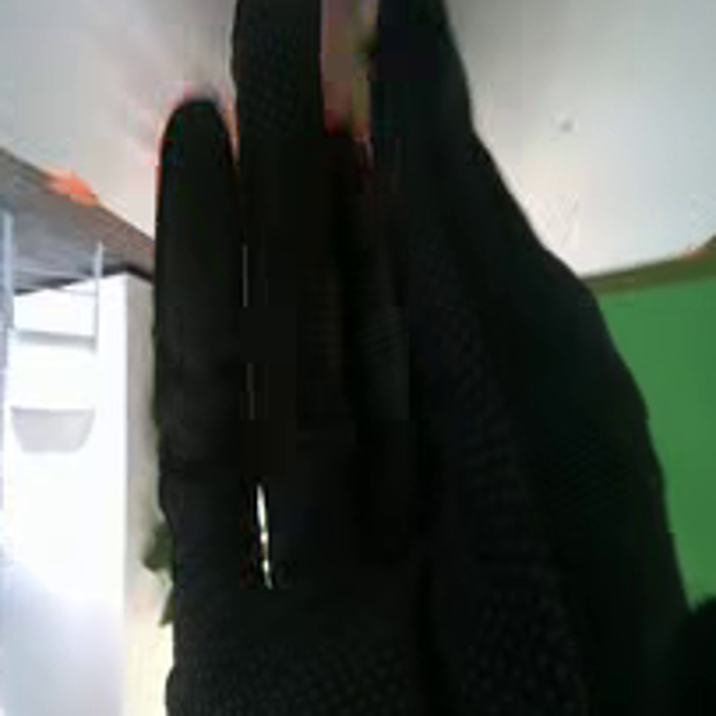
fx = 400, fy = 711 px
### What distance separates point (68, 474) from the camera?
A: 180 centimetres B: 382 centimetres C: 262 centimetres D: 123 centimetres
C

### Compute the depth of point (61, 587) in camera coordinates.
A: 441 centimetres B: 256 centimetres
B

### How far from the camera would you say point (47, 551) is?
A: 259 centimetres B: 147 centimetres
A

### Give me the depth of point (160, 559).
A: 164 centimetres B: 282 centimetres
B

